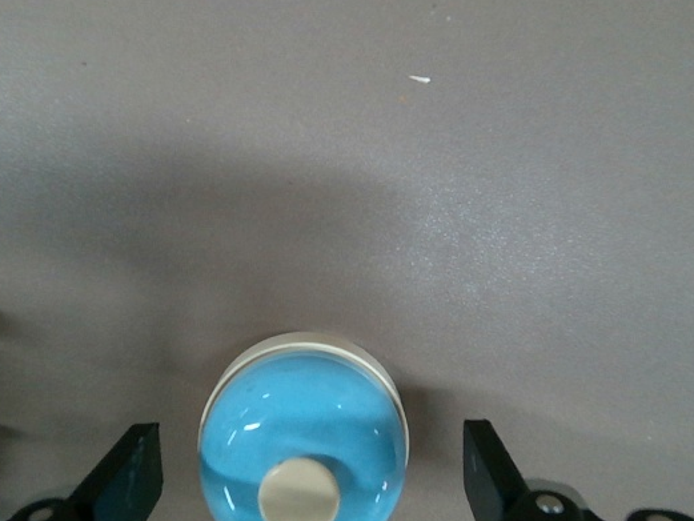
Find the distance between the spot at pixel (414, 144) and the camera. Measure in millimeters. Reply in plain English. From the viewpoint of this photo, the spot at pixel (414, 144) is 161mm away.
Not the pixel distance, the real one: how far is the spot at pixel (593, 483) from the spot at pixel (689, 413)? Measure in millimeters. Reply in plain English. The vector from the spot at pixel (593, 483) to the spot at pixel (689, 413) has a length of 39mm.
Please report the distance between the lens and the spot at pixel (55, 315). Measure in millimeters. Reply in plain English. From where the picture was taken, the spot at pixel (55, 315) is about 161mm away.
